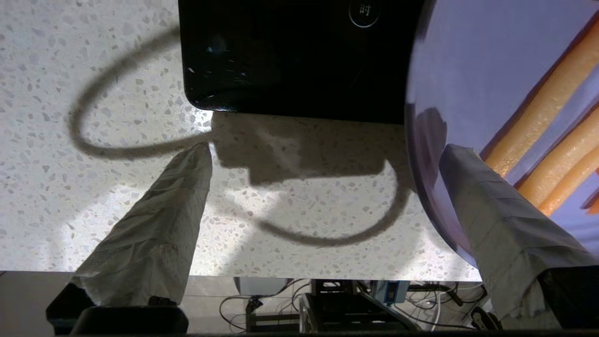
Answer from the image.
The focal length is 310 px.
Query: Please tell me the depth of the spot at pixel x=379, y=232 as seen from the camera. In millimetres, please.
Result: About 166 millimetres.
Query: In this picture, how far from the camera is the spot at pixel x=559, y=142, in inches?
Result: Depth: 5.2 inches.
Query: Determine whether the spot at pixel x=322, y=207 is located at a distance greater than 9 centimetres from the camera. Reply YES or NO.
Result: YES
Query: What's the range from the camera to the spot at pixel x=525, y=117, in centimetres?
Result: The camera is 12.6 centimetres from the spot at pixel x=525, y=117.
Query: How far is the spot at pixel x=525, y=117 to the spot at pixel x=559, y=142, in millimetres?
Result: It comes to 22 millimetres.
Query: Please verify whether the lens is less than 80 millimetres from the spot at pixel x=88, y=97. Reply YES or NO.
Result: NO
